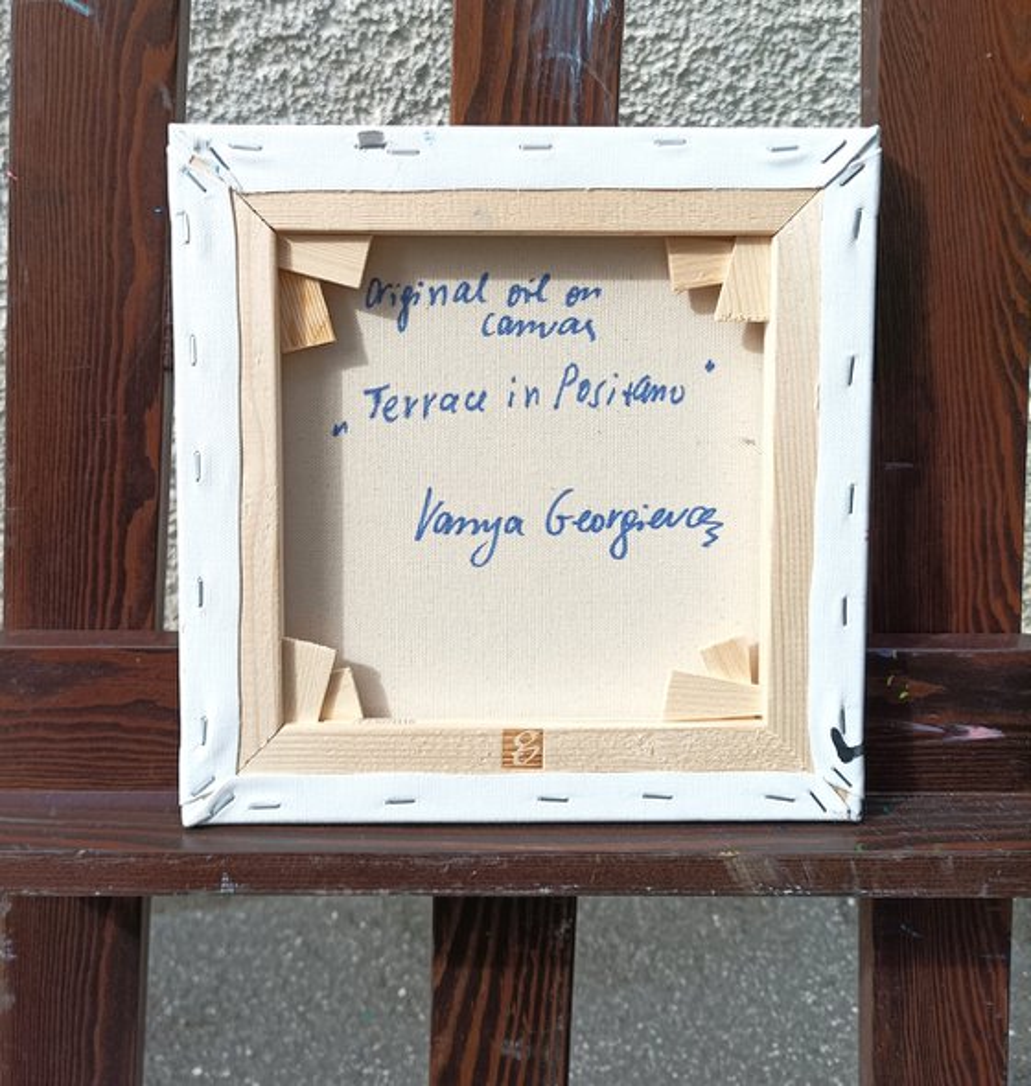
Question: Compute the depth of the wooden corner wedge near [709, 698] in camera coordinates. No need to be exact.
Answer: 56 centimetres, roughly.

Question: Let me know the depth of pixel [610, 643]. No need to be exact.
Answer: It's roughly 57 centimetres from the lens.

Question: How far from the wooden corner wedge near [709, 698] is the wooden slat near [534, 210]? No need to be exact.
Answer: 17 centimetres

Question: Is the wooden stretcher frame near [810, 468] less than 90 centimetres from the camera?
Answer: Yes

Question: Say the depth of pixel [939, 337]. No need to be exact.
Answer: 58 centimetres.

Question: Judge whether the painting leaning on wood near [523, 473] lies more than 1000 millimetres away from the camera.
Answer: No

